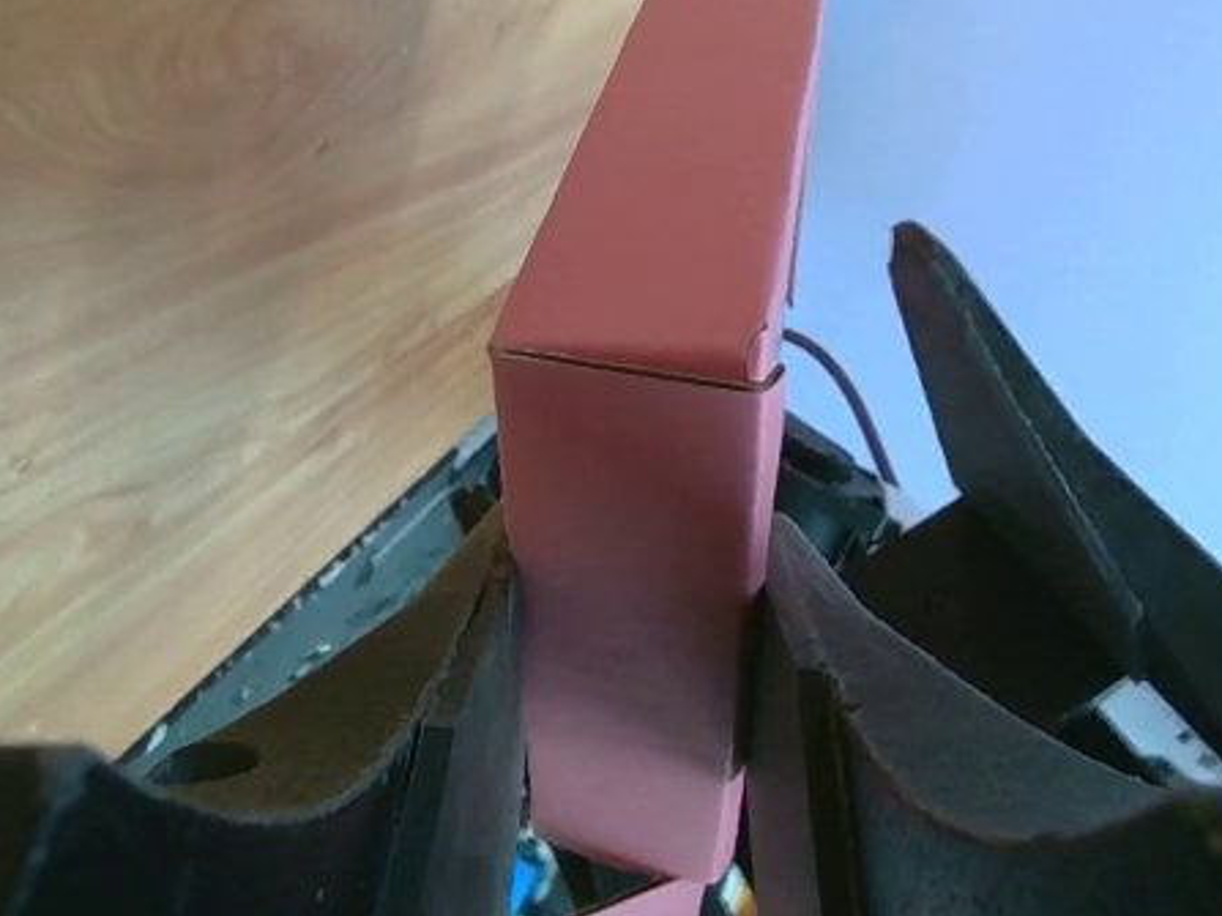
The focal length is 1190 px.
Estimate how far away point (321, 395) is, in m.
0.27
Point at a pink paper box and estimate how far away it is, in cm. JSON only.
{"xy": [673, 263], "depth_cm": 11.6}
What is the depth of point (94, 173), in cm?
15.4
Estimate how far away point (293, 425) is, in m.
0.26
